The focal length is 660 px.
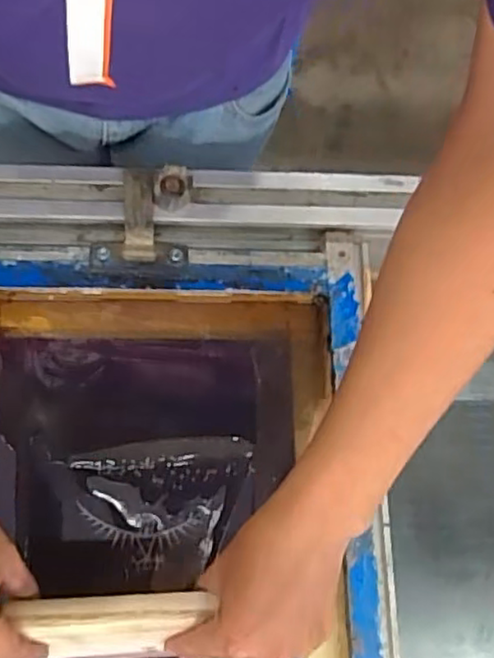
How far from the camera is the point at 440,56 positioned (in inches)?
63.28

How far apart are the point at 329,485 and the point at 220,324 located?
247 mm

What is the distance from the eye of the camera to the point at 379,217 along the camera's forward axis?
1.958 feet

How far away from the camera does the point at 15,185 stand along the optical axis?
58.5 centimetres

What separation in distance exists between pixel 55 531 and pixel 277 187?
0.36 metres

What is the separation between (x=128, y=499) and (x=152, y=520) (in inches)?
1.02

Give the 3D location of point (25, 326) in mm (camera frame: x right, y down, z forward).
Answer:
(-193, -1, 552)

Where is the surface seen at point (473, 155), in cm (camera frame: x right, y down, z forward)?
(10.7, -8.2, 33.2)

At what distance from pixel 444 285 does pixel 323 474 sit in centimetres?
12.4

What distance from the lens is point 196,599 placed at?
41.3 centimetres

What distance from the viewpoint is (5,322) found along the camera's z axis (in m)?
0.55

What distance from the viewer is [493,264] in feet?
1.10

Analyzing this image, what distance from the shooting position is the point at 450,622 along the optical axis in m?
0.56

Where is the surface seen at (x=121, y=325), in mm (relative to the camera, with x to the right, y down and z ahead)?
(-114, -1, 574)

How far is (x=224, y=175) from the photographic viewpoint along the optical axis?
617mm

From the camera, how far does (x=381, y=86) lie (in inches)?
61.13
